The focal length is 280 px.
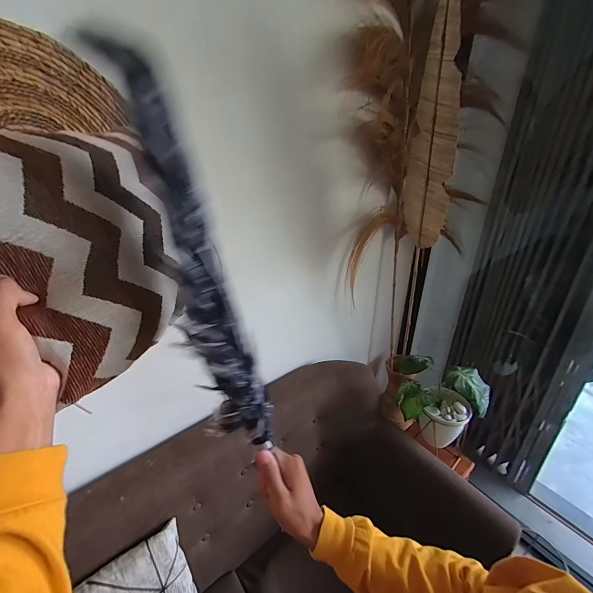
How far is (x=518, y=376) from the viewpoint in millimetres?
1254

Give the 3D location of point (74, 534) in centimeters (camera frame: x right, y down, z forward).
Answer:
(-48.1, 51.5, 60.6)

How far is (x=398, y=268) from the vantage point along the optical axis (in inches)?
46.43

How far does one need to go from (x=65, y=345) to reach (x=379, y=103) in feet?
2.969

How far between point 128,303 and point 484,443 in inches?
73.90

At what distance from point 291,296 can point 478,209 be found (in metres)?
0.798

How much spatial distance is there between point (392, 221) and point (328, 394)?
70.4cm

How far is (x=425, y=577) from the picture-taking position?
33.2 centimetres

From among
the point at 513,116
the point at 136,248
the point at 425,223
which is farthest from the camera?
the point at 513,116

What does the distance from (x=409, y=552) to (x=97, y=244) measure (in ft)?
1.664

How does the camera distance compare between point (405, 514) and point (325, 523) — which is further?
point (405, 514)

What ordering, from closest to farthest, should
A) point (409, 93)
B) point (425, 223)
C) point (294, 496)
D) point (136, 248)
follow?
point (136, 248), point (294, 496), point (425, 223), point (409, 93)

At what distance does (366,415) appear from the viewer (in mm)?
1002

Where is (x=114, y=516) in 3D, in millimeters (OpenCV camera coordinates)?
(-427, 515, 658)

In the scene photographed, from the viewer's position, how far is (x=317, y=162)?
862 mm

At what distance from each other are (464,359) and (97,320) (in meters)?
1.551

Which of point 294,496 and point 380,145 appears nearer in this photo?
point 294,496

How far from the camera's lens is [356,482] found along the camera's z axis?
3.279 ft

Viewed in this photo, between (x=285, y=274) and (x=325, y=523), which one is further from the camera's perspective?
(x=285, y=274)

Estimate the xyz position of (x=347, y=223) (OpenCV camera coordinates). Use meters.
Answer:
(0.180, -0.255, 0.981)

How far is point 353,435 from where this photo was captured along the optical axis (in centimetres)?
101.3

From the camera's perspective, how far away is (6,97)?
424 mm

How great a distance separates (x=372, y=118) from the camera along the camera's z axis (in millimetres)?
788
